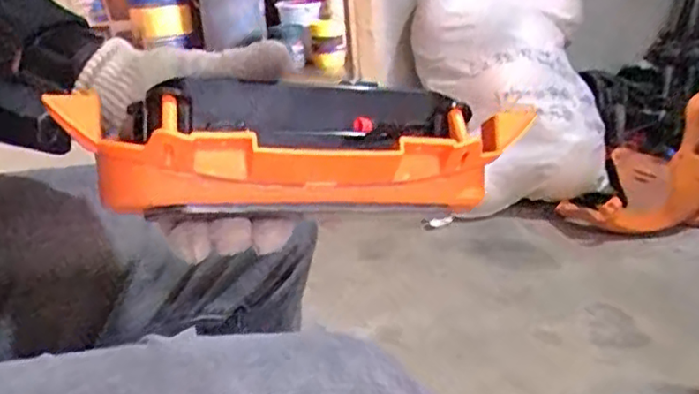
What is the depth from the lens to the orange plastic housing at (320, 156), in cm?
35.5
